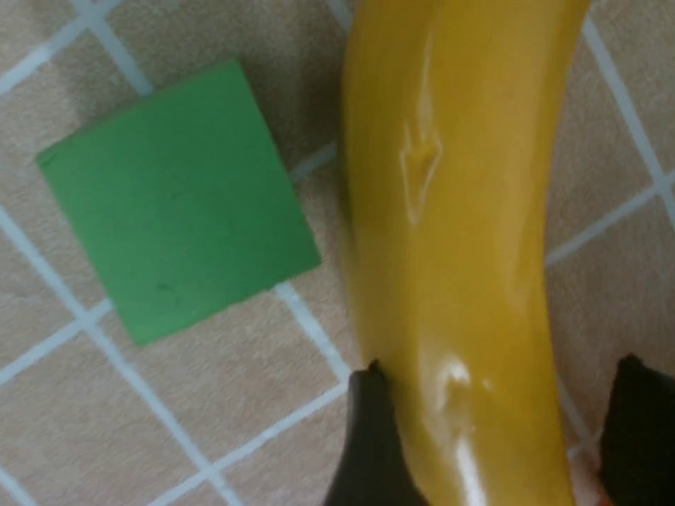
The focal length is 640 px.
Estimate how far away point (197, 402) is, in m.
0.157
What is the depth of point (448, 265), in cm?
10.1
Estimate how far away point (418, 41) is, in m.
0.094
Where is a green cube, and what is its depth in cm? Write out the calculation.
Location: (168, 178)
Endpoints: (135, 106), (229, 305)
Apparent size = √((229 - 135)² + (305 - 106)²) = 220 px
Physical size ≈ 3.7 cm
Depth = focal length × physical size / apparent size = 640 × 3.7 / 220 = 10.8 cm
